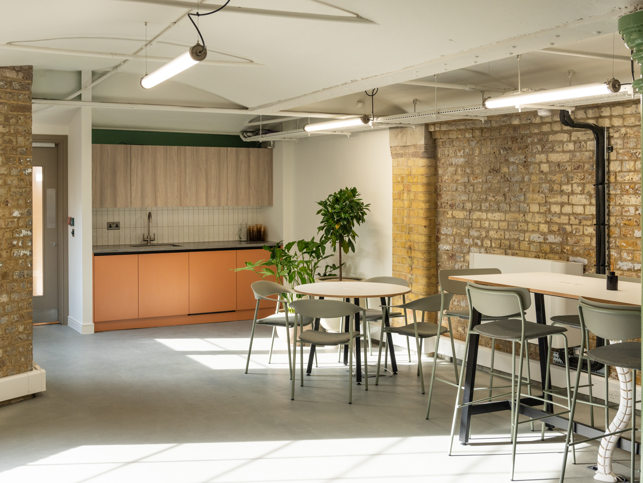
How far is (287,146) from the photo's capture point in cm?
1084

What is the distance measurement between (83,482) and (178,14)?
10.5 feet

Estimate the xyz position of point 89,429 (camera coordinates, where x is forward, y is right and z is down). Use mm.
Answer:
(5363, -1753, 1423)

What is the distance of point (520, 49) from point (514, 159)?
3.21 m

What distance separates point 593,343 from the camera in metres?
6.53

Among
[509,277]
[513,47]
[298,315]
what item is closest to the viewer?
[513,47]

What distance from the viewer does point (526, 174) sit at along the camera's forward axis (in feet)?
23.4

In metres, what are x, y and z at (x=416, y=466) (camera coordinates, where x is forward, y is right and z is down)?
(4.62, 0.63, 1.48)

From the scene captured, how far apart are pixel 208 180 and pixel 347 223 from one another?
9.08ft

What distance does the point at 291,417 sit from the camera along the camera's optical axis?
18.6 feet

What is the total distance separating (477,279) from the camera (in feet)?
16.8

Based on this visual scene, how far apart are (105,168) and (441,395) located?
5776 mm

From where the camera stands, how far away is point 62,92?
855cm

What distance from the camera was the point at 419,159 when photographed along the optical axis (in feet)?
27.2

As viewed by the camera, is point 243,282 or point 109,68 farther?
point 243,282

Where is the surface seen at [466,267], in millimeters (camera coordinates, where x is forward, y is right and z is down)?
(8070, 1666, 297)

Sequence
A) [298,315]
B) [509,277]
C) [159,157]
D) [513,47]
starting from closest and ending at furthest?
[513,47], [509,277], [298,315], [159,157]

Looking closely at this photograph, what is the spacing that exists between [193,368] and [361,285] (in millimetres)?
1952

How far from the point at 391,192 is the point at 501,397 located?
12.7 ft

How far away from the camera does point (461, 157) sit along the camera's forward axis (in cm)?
793

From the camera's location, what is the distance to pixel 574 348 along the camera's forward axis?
263 inches

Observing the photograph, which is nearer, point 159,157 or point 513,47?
point 513,47

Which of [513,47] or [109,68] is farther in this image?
[109,68]
